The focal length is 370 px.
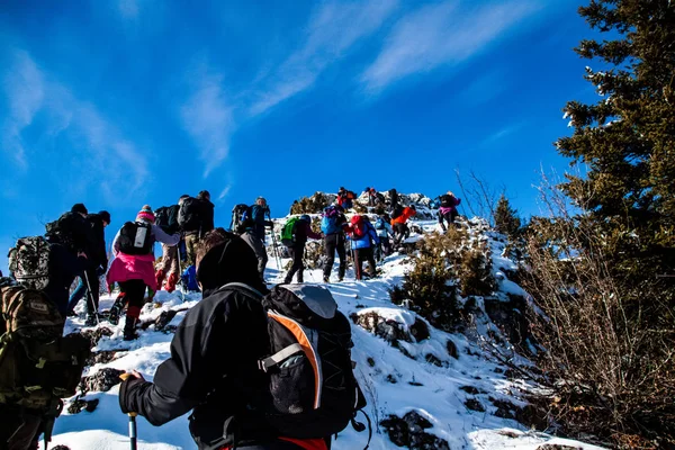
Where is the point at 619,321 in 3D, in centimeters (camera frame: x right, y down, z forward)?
(414, 141, 545)

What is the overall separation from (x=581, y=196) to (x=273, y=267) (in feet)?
37.5

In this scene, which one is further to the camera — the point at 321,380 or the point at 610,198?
the point at 610,198

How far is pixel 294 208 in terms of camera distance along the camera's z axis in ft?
77.0

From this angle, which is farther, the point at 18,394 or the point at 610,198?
the point at 610,198

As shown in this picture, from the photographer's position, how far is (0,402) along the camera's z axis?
2.35 metres

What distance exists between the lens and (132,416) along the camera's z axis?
2.10m

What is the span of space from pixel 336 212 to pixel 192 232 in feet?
11.9

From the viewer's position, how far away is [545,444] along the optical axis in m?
4.47

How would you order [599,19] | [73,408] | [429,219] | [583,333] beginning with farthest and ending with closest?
[429,219], [599,19], [583,333], [73,408]

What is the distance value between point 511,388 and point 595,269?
2964 mm

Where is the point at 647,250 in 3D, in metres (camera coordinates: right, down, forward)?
(5.67, 0.46, 6.79)

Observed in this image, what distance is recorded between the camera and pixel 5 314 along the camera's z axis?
2611 millimetres

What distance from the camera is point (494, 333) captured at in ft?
31.7

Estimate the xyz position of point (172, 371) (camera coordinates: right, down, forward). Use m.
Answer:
(-0.77, 0.69, 1.74)

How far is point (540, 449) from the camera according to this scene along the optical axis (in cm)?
439

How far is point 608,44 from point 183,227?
11.0m

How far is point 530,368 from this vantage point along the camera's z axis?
6.32m

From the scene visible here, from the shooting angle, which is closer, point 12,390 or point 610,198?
point 12,390

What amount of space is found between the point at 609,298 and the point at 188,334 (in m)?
5.36

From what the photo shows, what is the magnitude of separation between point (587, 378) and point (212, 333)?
18.0 feet

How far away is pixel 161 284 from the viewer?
367 inches

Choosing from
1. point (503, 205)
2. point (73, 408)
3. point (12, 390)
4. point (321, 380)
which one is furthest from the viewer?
point (503, 205)
